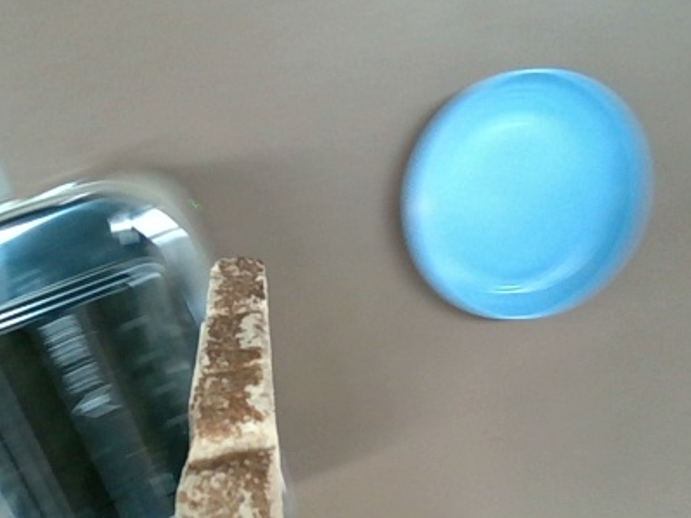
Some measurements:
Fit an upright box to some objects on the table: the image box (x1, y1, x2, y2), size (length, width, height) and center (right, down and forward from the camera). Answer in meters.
1. blue plate: [402, 69, 651, 319], [0.207, 0.195, 0.020], [0.147, -0.049, 0.567] m

